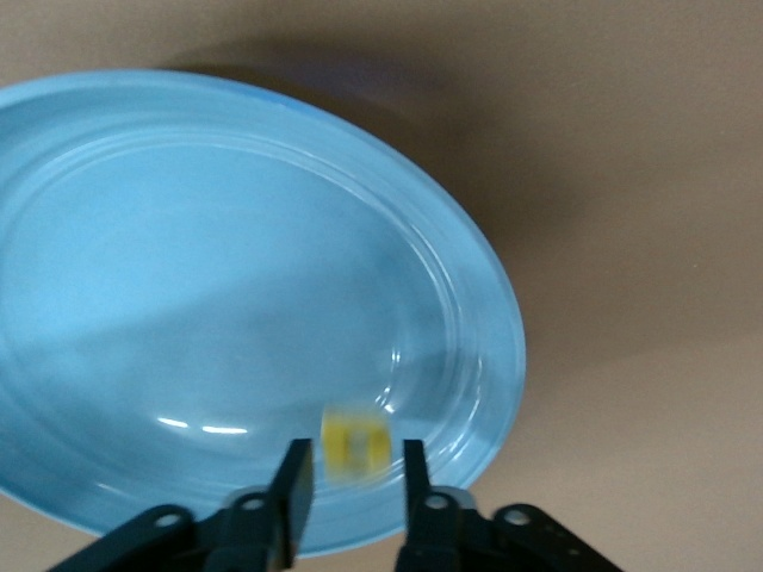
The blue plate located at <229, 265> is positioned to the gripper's left.
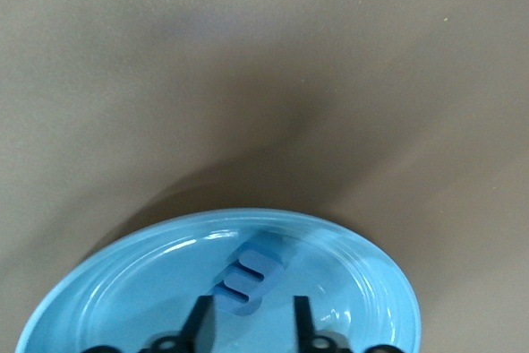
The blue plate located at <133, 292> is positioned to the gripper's left.
